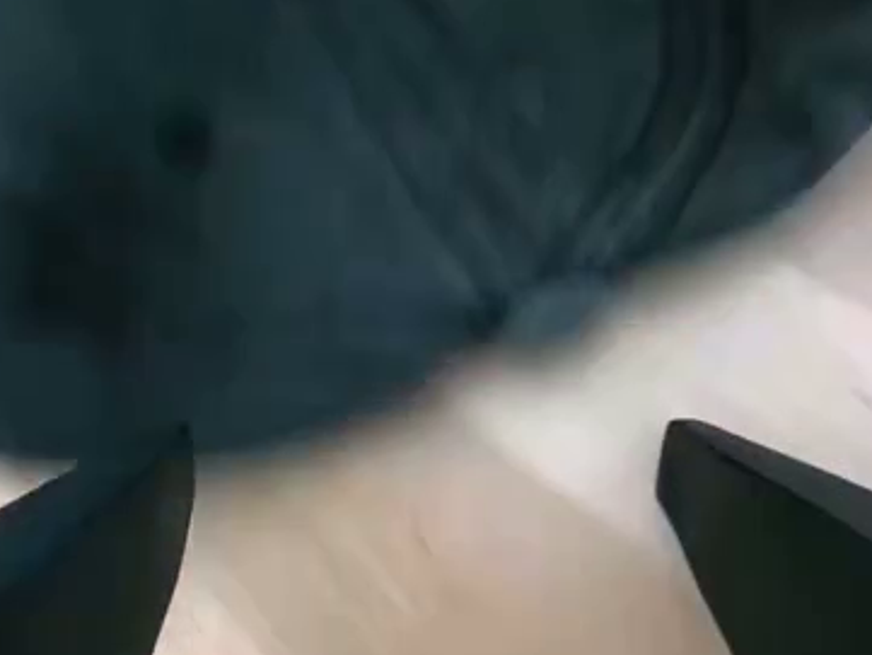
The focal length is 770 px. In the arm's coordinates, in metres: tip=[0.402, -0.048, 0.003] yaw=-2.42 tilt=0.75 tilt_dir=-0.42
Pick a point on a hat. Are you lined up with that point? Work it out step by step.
Hat: pixel (397, 146)
Going straight down, the gripper lands at: (428, 449)
Error right in the picture ≈ -0.004 m
Error up in the picture ≈ 0.050 m
Picture right, in the arm's axes = (cos(yaw), sin(yaw)) = (cos(-2.42), sin(-2.42)) = (-0.751, -0.661)
Picture up, in the arm's axes = (-sin(yaw), cos(yaw)) = (0.661, -0.751)
Move = error right × picture right + error up × picture up = -0.004 × (-0.751, -0.661) + 0.050 × (0.661, -0.751) = (0.036, -0.035) m
Target = tip + move = (0.402, -0.048) + (0.036, -0.035) = (0.438, -0.083) m
Length of the move = √(0.036² + (-0.035)²) = 0.050 m
Lined up (within 0.02 m)? 0.050 ≥ 0.02, so no
